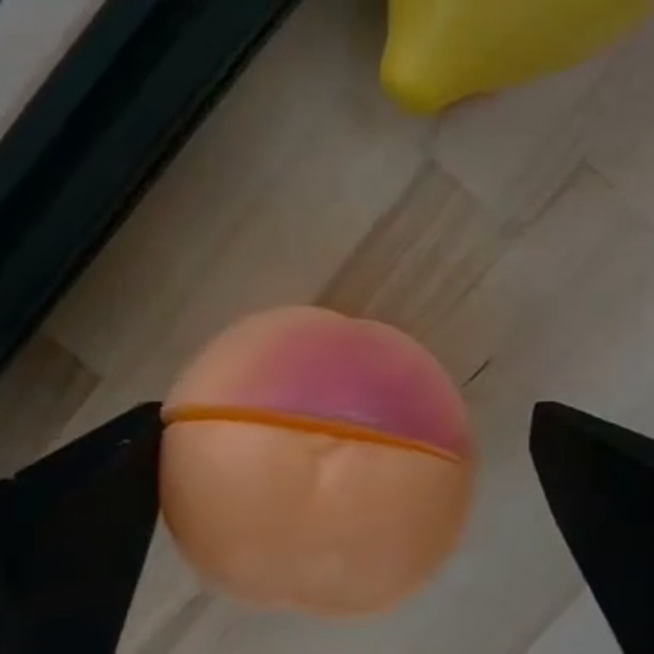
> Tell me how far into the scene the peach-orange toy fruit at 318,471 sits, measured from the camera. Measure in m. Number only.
0.083
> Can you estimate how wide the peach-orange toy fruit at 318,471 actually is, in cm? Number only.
4.8
